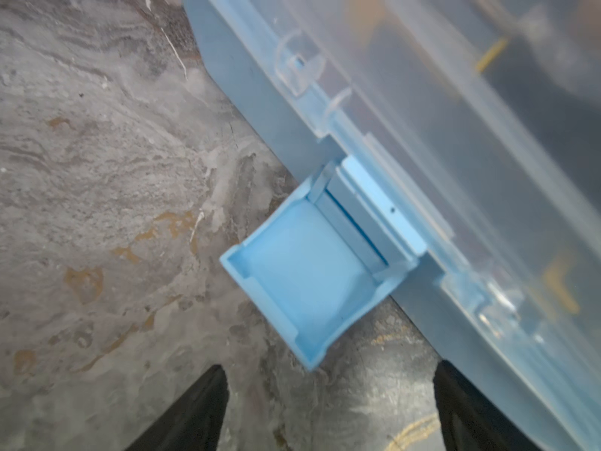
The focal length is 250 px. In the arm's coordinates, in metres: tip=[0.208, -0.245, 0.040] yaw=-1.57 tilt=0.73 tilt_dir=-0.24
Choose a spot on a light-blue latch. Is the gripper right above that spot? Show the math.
Light-blue latch: at (308, 281)
Spot straight below the gripper: (314, 358)
Gap right in the image ≈ -0.008 m
Gap up in the image ≈ 0.033 m
Image right, in the arm's axes = (cos(yaw), sin(yaw)) = (cos(-1.57), sin(-1.57)) = (0.001, -1.000)
Image up, in the arm's axes = (-sin(yaw), cos(yaw)) = (1.000, 0.001)
Move = gap right × image right + gap up × image up = -0.008 × (0.001, -1.000) + 0.033 × (1.000, 0.001) = (0.033, 0.008) m
New position = tip + move = (0.208, -0.245) + (0.033, 0.008) = (0.241, -0.237) m
Length of the move = √(0.033² + 0.008²) = 0.034 m
Lined up (within 0.02 m)? 0.034 ≥ 0.02, so no
